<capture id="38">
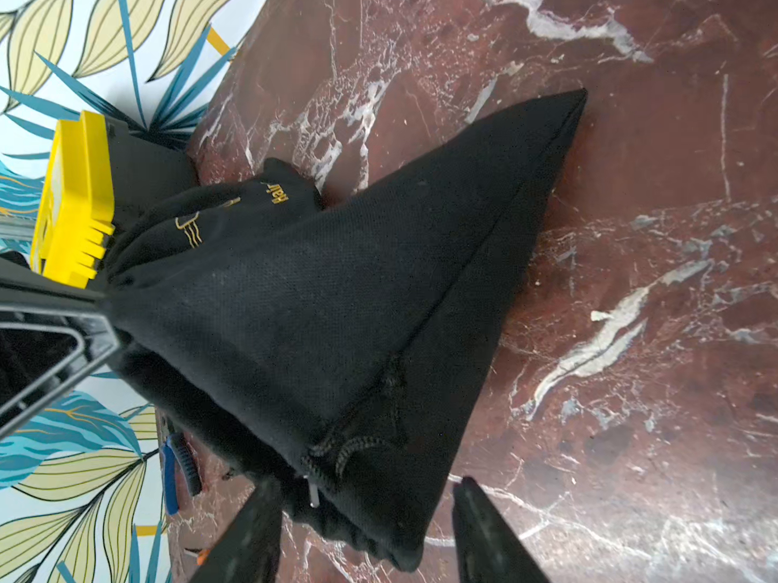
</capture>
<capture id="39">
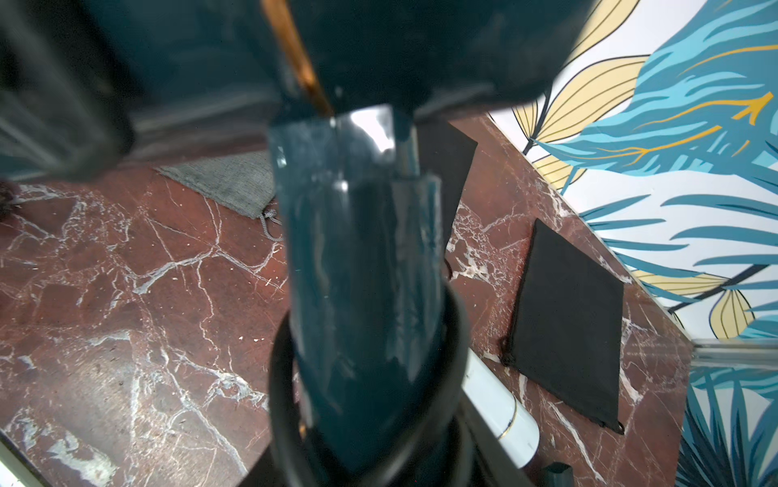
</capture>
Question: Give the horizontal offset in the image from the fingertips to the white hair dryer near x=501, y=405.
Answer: right: 13.0cm

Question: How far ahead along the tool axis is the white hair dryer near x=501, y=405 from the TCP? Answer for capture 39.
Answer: 13.2cm

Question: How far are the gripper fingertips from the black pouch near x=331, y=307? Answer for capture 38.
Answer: 6.0cm

